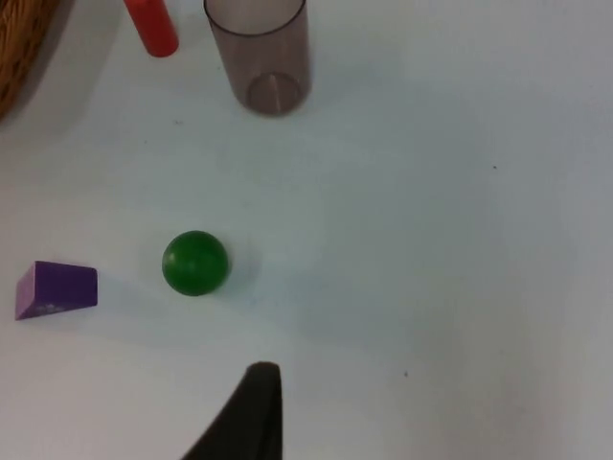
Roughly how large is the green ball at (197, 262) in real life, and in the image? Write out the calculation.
Real size ≈ 4.4 cm
Opposite edges: (163, 274), (226, 253)
Apparent size = √((226 − 163)² + (274 − 253)²) = 66 px
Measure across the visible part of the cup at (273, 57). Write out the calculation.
Real size ≈ 6.6 cm
Opposite edges: (221, 57), (309, 57)
Apparent size = 309 − 221 = 88 px
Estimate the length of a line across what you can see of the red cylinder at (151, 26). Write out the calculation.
Real size ≈ 2.8 cm
Opposite edges: (138, 32), (169, 18)
Apparent size = √((169 − 138)² + (32 − 18)²) = 34 px
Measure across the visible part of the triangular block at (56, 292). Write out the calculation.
Real size ≈ 3.3 cm
Opposite edges: (56, 263), (56, 311)
Apparent size = 311 − 263 = 48 px
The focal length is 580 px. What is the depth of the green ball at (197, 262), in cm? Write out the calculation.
Depth = focal length × real size / apparent size = 580 × 4.4 / 66 = 38.7 cm
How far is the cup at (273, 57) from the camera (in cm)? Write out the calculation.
Depth = focal length × real size / apparent size = 580 × 6.6 / 88 = 43.5 cm
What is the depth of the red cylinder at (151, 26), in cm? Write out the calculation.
Depth = focal length × real size / apparent size = 580 × 2.8 / 34 = 47.8 cm
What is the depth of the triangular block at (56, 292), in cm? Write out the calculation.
Depth = focal length × real size / apparent size = 580 × 3.3 / 48 = 39.9 cm
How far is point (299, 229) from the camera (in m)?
0.429
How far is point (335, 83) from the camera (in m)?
0.482
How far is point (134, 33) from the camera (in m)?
0.521
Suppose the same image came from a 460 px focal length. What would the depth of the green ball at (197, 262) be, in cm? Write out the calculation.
Depth = focal length × real size / apparent size = 460 × 4.4 / 66 = 30.7 cm
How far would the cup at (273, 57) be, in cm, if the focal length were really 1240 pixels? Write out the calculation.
Depth = focal length × real size / apparent size = 1240 × 6.6 / 88 = 93.0 cm
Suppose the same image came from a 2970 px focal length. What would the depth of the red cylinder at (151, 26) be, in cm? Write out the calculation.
Depth = focal length × real size / apparent size = 2970 × 2.8 / 34 = 244.6 cm
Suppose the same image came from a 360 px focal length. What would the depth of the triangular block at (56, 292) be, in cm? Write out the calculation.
Depth = focal length × real size / apparent size = 360 × 3.3 / 48 = 24.8 cm
